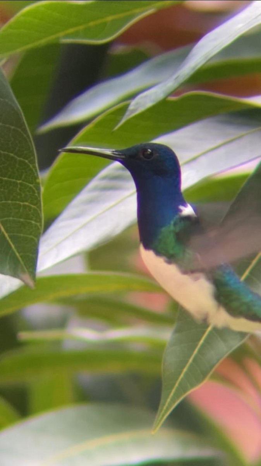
> At what distance from the camera does the large green leaf at pixel x=102, y=336 appear? A rough figure will do. Tell me briefly.
Depth: 36 centimeters.
> The pointed leaf at pixel x=191, y=359 is how far from the camera? A rough figure will do. Answer in a sentence.
I'd say 23 centimeters.
